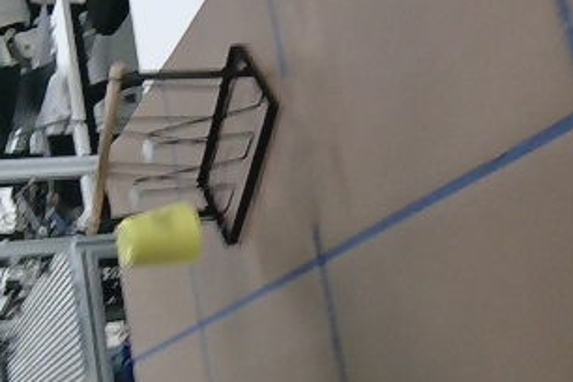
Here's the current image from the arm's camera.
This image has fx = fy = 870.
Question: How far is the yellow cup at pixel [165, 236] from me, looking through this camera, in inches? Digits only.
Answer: 40.7

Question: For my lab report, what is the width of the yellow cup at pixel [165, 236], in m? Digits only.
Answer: 0.063

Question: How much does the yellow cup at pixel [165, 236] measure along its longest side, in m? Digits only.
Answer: 0.103

